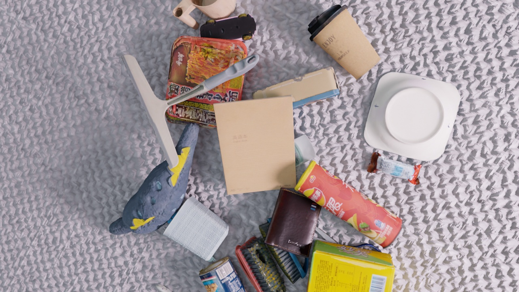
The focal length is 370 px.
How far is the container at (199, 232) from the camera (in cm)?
79.7
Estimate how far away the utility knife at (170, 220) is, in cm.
84.7
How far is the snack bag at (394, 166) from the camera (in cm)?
75.1
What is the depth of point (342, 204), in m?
0.71
